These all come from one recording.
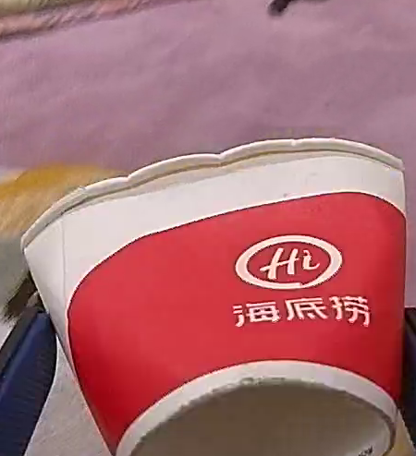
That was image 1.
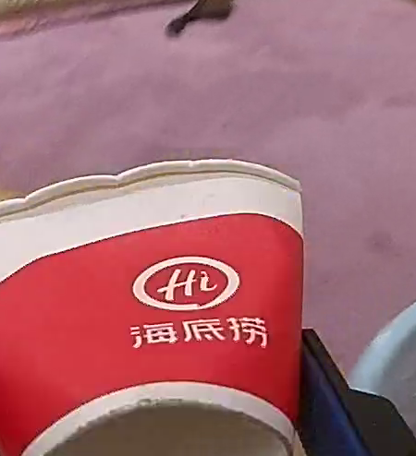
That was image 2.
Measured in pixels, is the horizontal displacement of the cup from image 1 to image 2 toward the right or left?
left
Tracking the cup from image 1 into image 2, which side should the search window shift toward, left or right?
left
